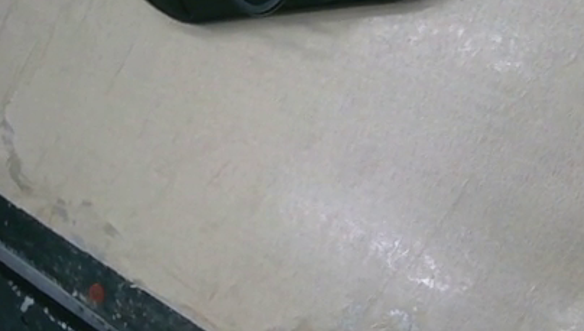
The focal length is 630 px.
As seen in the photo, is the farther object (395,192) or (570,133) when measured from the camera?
(395,192)

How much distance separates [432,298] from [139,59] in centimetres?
17.2

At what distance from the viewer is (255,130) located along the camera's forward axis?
0.884ft

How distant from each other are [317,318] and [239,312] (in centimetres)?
4.1

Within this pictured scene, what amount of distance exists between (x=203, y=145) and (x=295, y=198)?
5.2cm

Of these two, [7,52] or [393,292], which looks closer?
[393,292]

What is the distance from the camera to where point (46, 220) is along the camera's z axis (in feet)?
1.143

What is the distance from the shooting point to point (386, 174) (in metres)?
0.236

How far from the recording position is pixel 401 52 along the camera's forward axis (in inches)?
9.05

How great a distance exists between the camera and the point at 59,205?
0.342 meters

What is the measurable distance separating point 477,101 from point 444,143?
19 mm

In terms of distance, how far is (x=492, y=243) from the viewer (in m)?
0.213

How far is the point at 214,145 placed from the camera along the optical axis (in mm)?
282

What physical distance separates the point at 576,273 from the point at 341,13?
0.129 m

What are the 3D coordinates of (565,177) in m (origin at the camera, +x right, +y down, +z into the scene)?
(0.091, 0.003, 0.198)

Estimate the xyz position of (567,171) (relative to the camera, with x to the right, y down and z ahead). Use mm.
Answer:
(91, 1, 197)

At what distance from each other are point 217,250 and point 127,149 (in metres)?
0.068

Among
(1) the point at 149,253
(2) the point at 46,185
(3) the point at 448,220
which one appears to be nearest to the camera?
(3) the point at 448,220

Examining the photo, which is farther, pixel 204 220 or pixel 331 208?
pixel 204 220

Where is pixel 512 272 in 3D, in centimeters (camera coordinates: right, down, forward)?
(7.7, 3.7, 20.9)

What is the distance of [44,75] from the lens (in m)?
0.341

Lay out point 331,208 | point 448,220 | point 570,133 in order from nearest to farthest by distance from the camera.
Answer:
1. point 570,133
2. point 448,220
3. point 331,208

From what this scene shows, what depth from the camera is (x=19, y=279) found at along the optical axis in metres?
0.365
